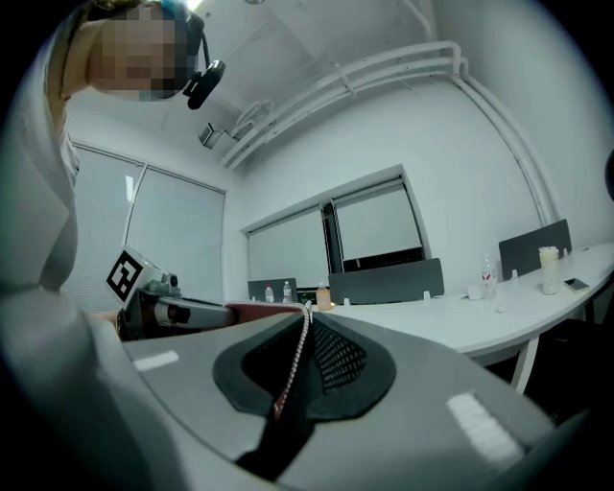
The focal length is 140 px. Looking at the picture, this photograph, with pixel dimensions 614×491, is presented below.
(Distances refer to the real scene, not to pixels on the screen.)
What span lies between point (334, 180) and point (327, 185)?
0.077 metres

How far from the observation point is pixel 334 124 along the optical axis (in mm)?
1381

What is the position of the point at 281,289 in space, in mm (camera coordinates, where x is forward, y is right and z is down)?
(1394, -275, 475)

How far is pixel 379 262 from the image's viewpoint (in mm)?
1191

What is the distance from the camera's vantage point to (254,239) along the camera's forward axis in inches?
79.23

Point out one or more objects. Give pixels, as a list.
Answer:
- pale cup (549, 268)

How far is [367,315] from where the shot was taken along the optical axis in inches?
29.11

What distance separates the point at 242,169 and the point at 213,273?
1.784 meters

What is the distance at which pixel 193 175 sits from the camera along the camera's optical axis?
5.084 ft

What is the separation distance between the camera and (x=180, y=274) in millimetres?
1281

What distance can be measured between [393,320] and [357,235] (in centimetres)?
83.6

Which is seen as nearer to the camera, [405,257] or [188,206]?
[405,257]

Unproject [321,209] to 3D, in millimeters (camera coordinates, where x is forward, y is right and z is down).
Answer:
(1501, 135, -340)

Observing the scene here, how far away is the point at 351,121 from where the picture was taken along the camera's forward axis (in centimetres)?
126.3

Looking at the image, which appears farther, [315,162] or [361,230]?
[315,162]

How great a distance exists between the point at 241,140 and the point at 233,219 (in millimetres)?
1101

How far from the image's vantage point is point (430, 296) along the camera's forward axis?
28.10 inches

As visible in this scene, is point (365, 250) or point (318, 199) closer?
point (365, 250)
